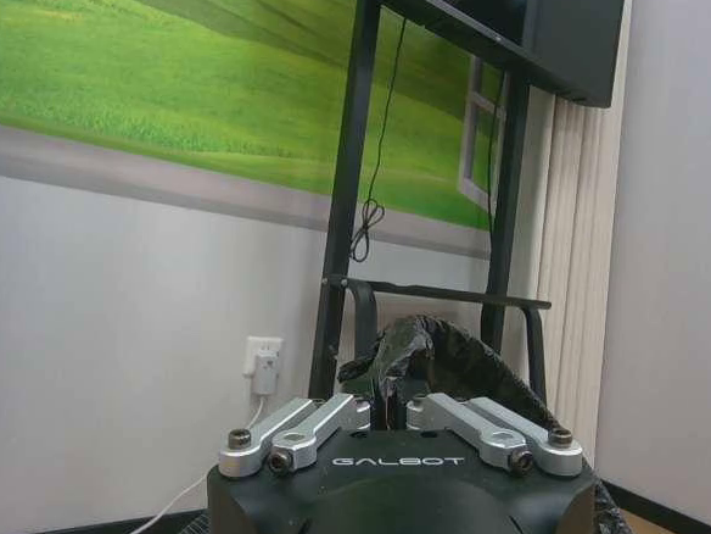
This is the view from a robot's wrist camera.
* **the spot at pixel 638,213 → the spot at pixel 297,79 length (cm):** 111.0
* **farthest of the spot at pixel 570,393 and the spot at pixel 261,32:** spot at pixel 570,393
* **the spot at pixel 653,316 to the spot at pixel 570,393 dist (cm):** 33.6
* **which farther the spot at pixel 297,79 or the spot at pixel 66,441:** spot at pixel 297,79
